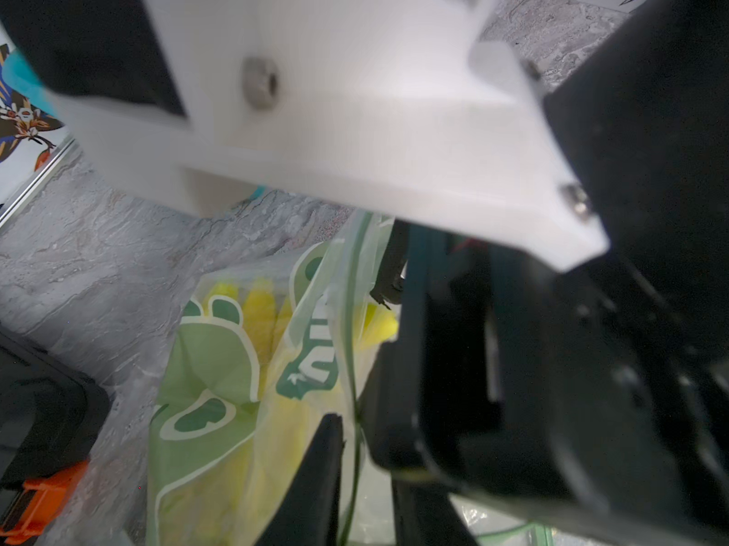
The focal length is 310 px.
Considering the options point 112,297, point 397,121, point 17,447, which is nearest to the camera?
point 397,121

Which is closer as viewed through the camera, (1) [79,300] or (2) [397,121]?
(2) [397,121]

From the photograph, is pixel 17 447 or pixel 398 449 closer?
pixel 398 449

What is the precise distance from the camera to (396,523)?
76 millimetres

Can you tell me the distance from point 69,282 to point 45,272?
0.110ft

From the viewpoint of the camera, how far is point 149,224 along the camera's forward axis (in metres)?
0.333

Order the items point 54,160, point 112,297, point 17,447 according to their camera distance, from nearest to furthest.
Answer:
point 17,447
point 112,297
point 54,160

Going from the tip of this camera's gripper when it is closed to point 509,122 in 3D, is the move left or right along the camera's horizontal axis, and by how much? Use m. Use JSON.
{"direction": "right", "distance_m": 0.021}

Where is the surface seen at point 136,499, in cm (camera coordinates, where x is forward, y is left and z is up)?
(25.8, 18.5, -17.2)

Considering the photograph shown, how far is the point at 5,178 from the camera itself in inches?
14.32

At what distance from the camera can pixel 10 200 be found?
36.0 centimetres

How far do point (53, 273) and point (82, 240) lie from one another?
4.0 centimetres

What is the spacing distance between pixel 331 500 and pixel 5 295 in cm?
44.3

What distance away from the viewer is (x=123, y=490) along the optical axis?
0.261m

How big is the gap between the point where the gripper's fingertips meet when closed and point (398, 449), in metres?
0.049

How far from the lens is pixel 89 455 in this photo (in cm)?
27.0

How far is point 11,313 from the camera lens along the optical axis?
1.031 ft

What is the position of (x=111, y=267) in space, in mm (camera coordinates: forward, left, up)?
(322, 263, 6)

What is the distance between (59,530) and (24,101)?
42.0 cm

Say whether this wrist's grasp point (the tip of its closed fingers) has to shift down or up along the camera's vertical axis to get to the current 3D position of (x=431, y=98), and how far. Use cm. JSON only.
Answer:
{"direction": "up", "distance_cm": 7.1}

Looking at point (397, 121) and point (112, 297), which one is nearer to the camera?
point (397, 121)

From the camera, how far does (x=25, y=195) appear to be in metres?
0.358

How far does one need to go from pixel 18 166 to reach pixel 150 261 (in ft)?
0.757

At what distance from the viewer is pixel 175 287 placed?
1.016ft

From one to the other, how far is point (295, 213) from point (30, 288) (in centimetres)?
28.2

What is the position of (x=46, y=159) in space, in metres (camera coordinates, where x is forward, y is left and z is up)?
(0.377, 0.394, 0.132)

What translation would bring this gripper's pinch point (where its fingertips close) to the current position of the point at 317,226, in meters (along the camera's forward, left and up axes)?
(0.220, 0.050, 0.092)
